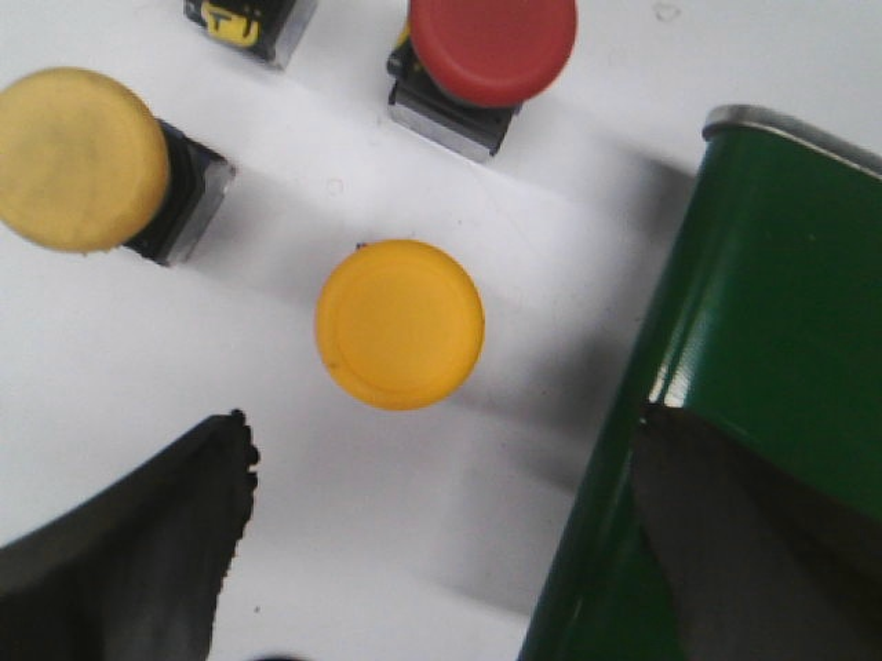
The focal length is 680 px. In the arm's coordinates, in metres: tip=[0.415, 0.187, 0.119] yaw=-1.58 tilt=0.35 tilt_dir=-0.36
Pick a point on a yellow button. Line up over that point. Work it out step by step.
Yellow button: at (400, 316)
Where the gripper would land: (390, 388)
Error right in the picture ~ -0.004 m
Error up in the picture ~ 0.028 m
Picture right, in the arm's axes = (cos(yaw), sin(yaw)) = (cos(-1.58), sin(-1.58)) = (-0.009, -1.000)
Picture up, in the arm's axes = (-sin(yaw), cos(yaw)) = (1.000, -0.009)
Move = error right * picture right + error up * picture up = -0.004 * (-0.009, -1.000) + 0.028 * (1.000, -0.009) = (0.028, 0.004) m
New position = tip + move = (0.415, 0.187) + (0.028, 0.004) = (0.443, 0.191) m
Length of the move = sqrt(0.028**2 + 0.004**2) = 0.028 m
Lined up already (within 0.02 m)? 0.028 >= 0.02, so no
